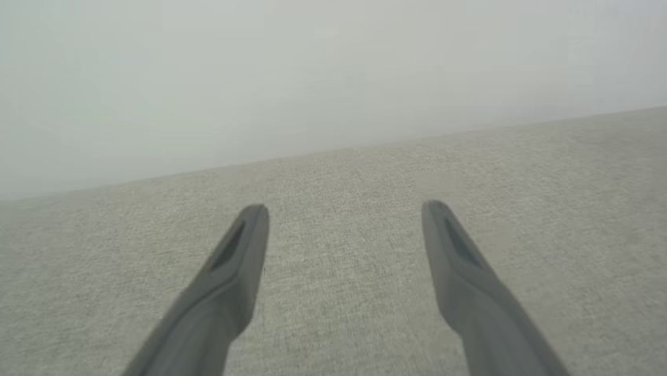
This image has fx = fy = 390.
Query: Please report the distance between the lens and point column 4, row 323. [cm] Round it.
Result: 19 cm
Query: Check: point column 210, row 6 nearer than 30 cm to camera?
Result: no
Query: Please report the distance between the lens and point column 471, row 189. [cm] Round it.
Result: 25 cm
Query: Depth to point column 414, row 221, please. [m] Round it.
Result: 0.23 m
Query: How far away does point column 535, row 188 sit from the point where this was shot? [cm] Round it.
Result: 25 cm
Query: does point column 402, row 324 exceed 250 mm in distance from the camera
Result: no
